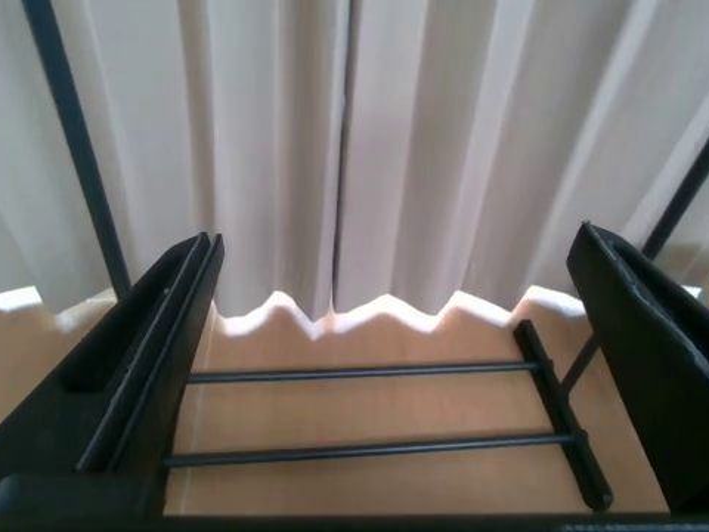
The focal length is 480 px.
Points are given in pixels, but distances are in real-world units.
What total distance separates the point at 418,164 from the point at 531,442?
21.94 inches

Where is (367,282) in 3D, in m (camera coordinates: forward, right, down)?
(1.077, 0.026, 0.038)

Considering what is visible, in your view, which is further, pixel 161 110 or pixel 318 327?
pixel 318 327

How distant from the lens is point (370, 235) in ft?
3.217

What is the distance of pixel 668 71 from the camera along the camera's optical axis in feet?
2.669

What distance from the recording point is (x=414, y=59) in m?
0.765

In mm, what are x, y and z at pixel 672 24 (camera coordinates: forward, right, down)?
(773, 516, -392)

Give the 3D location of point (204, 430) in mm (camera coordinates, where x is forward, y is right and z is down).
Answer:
(880, -274, 301)

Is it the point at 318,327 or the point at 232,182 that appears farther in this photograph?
the point at 318,327

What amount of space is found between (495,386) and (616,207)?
447 millimetres

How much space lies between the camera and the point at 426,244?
39.48 inches

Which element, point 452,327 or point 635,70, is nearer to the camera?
point 635,70

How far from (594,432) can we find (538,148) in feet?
1.831

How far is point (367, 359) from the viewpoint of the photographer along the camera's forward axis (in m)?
1.028

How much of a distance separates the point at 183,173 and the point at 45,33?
42.4 cm

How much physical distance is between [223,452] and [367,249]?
469mm

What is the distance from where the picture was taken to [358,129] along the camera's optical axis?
0.789 meters

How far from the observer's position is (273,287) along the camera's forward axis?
1.074 m

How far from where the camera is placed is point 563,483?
85.3 centimetres

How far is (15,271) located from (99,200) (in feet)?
2.031

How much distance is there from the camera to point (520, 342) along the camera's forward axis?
1.085 m

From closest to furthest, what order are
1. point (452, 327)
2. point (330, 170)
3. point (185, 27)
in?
point (185, 27) < point (330, 170) < point (452, 327)

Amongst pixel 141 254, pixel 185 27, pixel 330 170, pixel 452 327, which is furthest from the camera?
pixel 452 327
